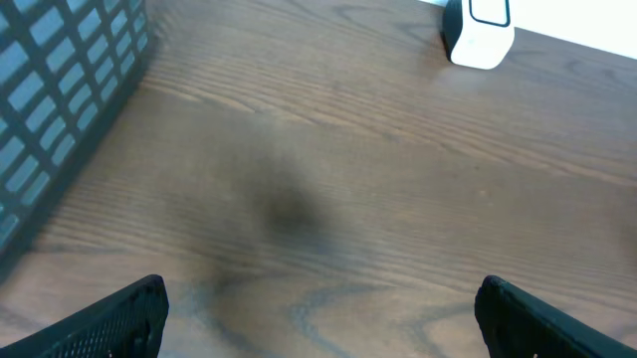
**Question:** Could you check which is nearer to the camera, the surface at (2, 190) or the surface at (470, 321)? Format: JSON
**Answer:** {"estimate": "surface at (2, 190)"}

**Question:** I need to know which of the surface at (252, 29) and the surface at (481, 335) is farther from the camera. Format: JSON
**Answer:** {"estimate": "surface at (252, 29)"}

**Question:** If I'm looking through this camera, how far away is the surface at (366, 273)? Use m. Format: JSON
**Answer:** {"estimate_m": 0.313}

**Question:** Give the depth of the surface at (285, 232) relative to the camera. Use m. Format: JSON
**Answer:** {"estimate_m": 0.316}

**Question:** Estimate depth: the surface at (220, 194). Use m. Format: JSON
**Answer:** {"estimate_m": 0.321}

